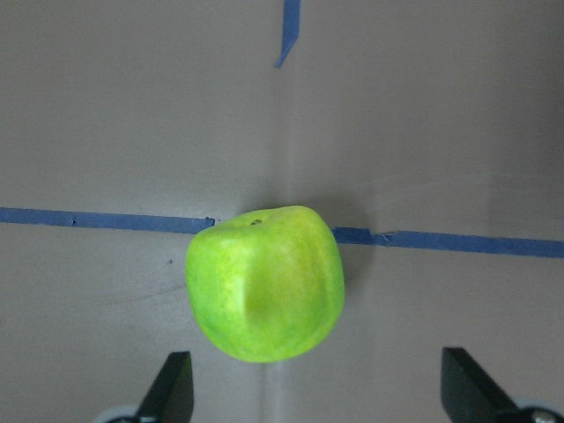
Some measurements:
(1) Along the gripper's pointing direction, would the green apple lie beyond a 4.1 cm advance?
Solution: nope
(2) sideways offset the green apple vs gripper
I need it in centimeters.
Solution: 2.0 cm left
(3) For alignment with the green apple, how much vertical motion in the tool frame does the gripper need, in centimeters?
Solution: 2.2 cm up
